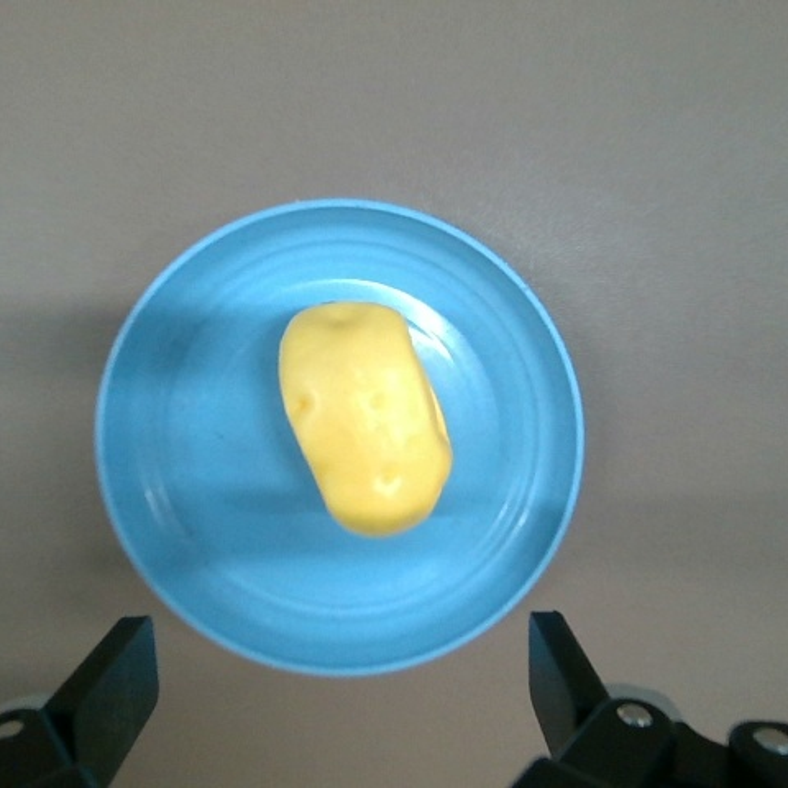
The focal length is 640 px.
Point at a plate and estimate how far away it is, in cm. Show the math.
Pixel: (222, 521)
Edge pixels: (169, 267), (510, 608)
Apparent size = √((510 - 169)² + (608 - 267)²) = 482 px
Actual size ≈ 19.4 cm
Distance = focal length × actual size / apparent size = 640 × 19.4 / 482 = 25.8 cm
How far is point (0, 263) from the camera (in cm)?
26.5
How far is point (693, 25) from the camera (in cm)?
25.3
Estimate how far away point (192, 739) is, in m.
0.295
